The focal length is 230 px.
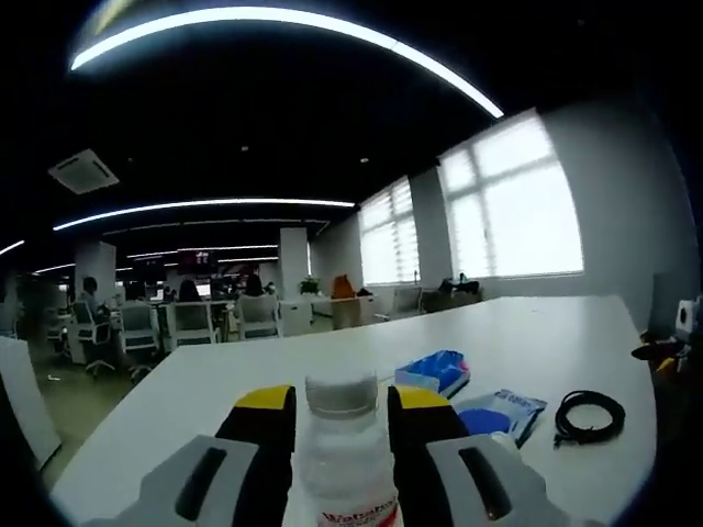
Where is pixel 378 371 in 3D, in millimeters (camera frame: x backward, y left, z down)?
(-542, -78, 232)

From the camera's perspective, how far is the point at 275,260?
15.976 feet

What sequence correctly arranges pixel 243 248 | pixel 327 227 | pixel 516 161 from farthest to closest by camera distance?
pixel 327 227
pixel 243 248
pixel 516 161

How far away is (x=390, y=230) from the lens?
384.7cm

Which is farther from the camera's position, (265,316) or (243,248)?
(243,248)

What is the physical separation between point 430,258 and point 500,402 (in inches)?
116.38

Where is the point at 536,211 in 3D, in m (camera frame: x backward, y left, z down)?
(-1.644, -1.865, -0.658)

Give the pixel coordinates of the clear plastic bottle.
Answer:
[346, 461]

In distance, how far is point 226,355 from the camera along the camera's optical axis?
712 mm

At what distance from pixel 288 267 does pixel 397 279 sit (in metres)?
2.265

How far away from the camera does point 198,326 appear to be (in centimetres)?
206.2

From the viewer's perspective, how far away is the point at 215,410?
33.4cm

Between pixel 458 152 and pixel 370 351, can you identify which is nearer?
pixel 370 351

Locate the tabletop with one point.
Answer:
(549, 335)

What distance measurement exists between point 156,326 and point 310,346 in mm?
2426

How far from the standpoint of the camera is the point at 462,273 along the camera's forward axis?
241.1 cm

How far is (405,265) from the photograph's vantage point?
11.629 ft

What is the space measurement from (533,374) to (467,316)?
828 millimetres

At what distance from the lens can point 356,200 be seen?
4466 mm
